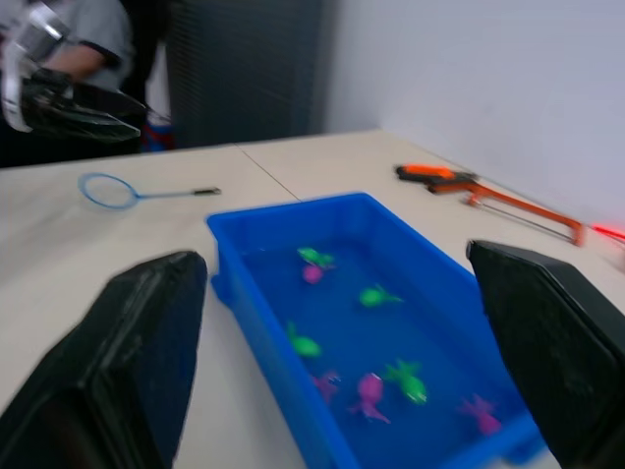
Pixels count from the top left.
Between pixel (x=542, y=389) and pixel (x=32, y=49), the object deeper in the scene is pixel (x=32, y=49).
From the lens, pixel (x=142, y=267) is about 0.078 m away.
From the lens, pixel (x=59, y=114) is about 0.367 m away.
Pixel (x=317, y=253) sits 0.442 m from the camera.
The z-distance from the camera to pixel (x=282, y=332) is 0.259 m.
